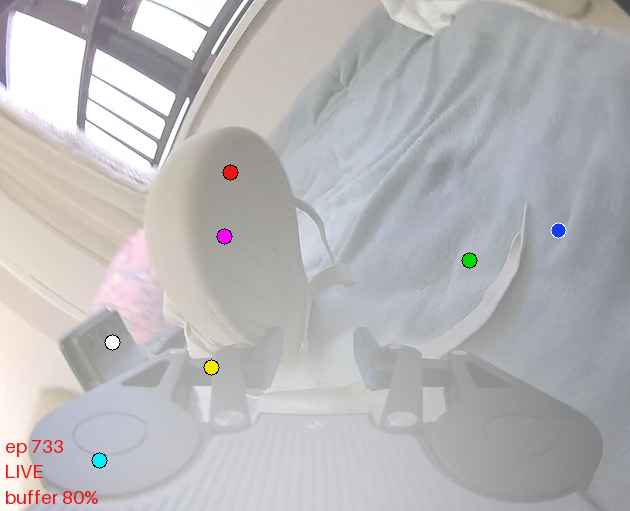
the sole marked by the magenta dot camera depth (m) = 0.118
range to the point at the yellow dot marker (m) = 0.086
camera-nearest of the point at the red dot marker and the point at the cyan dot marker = point at the cyan dot marker
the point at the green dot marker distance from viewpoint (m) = 0.162
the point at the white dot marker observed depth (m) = 0.235
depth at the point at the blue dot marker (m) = 0.108
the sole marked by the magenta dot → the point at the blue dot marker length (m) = 0.158
